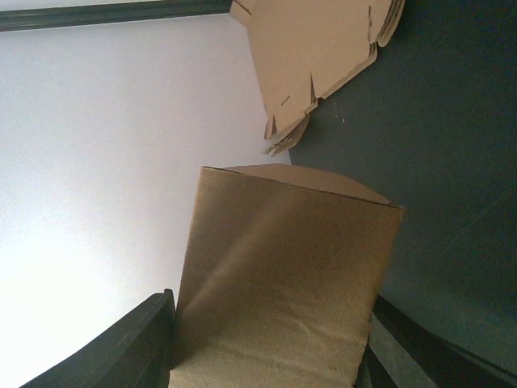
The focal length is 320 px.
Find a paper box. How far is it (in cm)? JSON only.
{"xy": [289, 246], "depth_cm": 8.0}
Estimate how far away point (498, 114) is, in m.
0.266
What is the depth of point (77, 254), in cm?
72.6
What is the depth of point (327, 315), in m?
0.080
